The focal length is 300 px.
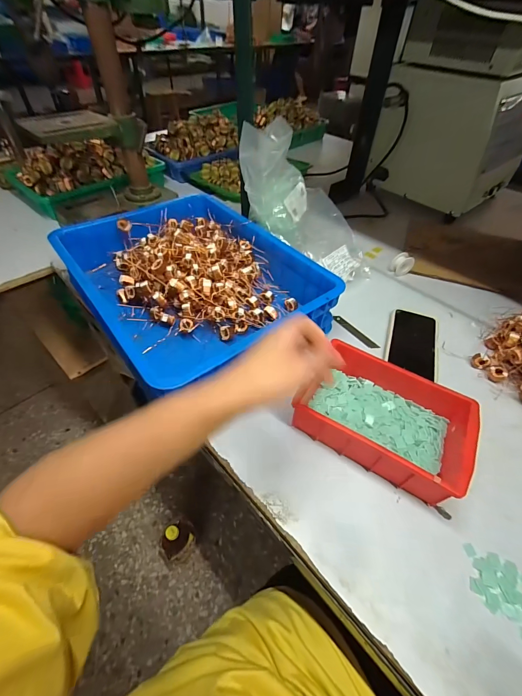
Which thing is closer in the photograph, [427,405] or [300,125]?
[427,405]

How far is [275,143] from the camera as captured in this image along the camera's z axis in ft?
1.921

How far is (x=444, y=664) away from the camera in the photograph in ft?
0.852

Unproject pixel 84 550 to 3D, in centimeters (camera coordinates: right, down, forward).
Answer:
(-51.8, 59.7, 87.6)

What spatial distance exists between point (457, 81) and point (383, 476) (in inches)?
33.32

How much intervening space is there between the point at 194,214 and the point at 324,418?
20.58 inches

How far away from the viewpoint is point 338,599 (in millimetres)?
289

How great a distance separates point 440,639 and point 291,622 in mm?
173

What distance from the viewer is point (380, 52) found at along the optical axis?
0.710 meters

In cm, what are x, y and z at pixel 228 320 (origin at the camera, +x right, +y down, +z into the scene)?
(-5.4, -4.5, 49.8)

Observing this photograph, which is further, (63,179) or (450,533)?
(63,179)

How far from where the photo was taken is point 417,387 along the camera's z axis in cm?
40.3

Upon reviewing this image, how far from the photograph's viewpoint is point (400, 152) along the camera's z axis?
798 millimetres

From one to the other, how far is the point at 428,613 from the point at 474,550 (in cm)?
8.3

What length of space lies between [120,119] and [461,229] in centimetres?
86.6

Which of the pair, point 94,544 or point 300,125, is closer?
point 94,544

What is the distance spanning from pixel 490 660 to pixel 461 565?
69 mm

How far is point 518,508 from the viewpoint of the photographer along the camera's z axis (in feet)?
1.137

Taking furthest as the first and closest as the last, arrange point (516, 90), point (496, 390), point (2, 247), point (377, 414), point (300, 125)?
point (300, 125)
point (2, 247)
point (516, 90)
point (496, 390)
point (377, 414)

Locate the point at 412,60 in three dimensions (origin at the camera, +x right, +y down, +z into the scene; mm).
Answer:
(349, -664, 688)

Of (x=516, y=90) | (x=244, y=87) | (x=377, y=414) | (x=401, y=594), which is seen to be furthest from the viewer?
(x=516, y=90)

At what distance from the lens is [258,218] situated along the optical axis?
0.585 meters

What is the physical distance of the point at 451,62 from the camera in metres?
0.647
